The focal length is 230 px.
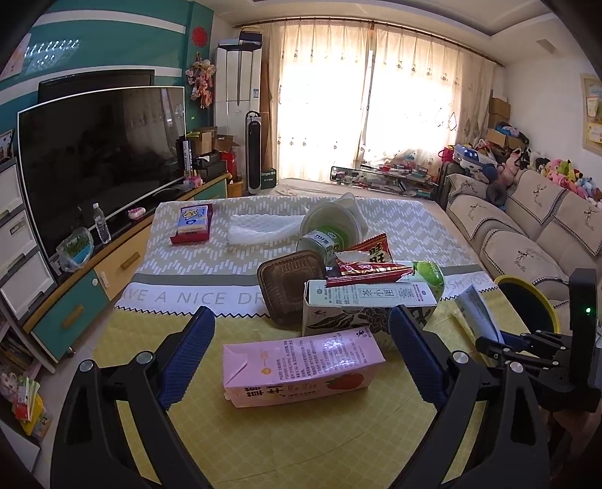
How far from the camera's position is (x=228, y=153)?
2.09m

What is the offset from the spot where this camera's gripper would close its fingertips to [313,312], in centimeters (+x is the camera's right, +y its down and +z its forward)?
(1.2, 1.5, 4.7)

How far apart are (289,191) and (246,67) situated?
1.50 meters

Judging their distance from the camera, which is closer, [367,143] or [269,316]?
[269,316]

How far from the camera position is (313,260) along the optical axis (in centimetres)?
22.8

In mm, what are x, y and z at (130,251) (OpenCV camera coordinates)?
(-983, 21, 1093)

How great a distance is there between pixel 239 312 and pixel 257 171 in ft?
7.74

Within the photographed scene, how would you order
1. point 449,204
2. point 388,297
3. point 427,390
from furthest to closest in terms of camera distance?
point 449,204 → point 388,297 → point 427,390

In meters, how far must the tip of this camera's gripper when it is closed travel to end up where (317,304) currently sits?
0.05

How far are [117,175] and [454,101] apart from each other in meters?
3.44

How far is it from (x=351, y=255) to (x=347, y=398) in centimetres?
15.6

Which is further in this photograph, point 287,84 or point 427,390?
point 287,84

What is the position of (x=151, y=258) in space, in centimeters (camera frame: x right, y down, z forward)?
(-23.4, 1.7, 31.4)

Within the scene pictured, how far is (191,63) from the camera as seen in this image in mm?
1557

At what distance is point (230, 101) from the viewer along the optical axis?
204.2cm

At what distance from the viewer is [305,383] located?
0.15 meters

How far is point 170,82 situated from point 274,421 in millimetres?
2472

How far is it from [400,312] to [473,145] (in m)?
3.17

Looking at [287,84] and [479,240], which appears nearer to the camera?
[479,240]

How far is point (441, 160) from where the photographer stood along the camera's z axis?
230.2 cm

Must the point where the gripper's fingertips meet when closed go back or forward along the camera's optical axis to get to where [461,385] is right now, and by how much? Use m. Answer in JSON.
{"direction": "back", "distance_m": 0.081}

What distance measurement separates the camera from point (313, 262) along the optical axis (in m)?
0.23

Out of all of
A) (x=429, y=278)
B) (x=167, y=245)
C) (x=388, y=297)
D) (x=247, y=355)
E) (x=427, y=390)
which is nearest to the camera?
(x=427, y=390)

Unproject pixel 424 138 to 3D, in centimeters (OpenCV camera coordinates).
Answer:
(151.9, -132.9, 228.4)

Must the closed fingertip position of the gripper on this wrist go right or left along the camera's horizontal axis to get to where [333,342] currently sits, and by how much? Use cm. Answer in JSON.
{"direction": "right", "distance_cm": 2.8}

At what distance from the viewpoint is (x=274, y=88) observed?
232.9cm

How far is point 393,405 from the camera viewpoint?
15.8 centimetres
